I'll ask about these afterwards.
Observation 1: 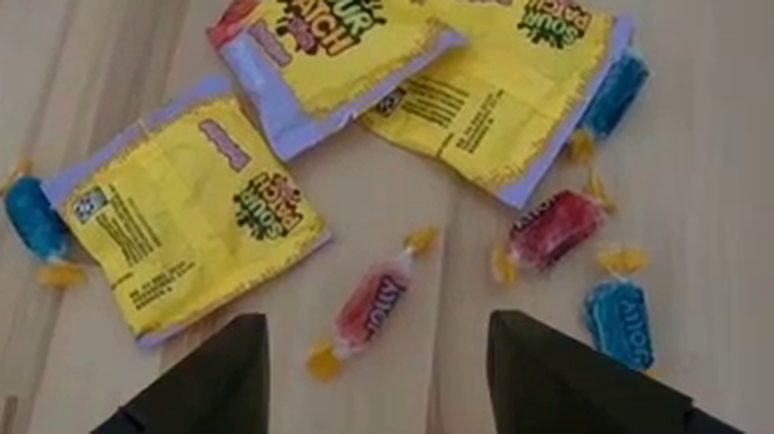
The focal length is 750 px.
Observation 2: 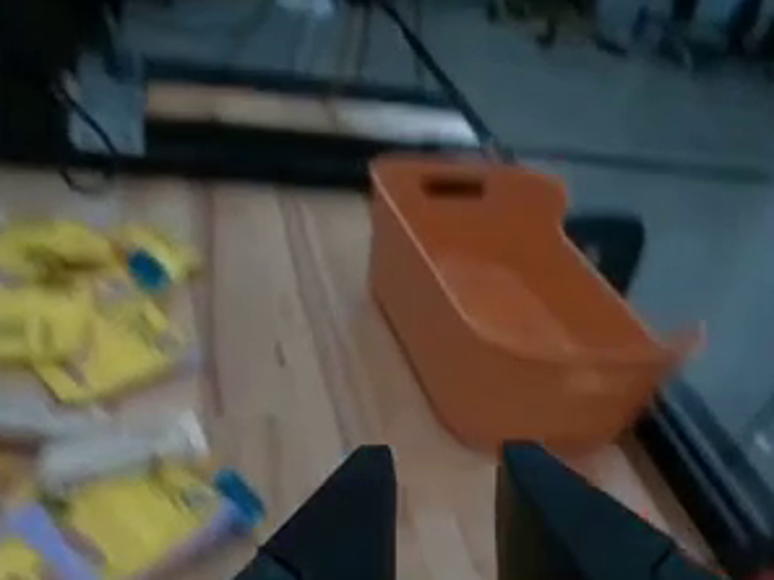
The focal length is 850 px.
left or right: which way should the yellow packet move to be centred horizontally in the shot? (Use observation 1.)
Right
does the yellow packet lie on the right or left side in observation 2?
Left
